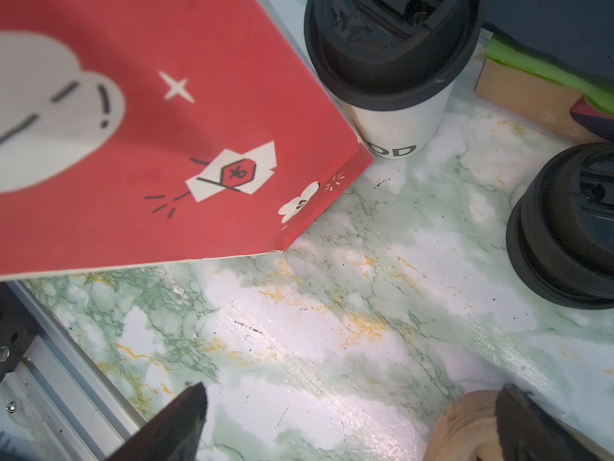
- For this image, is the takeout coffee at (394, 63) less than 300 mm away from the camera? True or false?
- True
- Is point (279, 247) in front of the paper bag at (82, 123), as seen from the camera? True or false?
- False
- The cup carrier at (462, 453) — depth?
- The cup carrier at (462, 453) sits about 136 mm away.
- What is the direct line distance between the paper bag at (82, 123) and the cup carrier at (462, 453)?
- Straight line: 190 mm.
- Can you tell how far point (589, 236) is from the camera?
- It's 138 mm away.
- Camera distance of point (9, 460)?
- Its depth is about 322 mm.
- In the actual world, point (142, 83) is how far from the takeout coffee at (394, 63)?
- Around 96 mm.
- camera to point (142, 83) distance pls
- Its depth is about 85 mm.
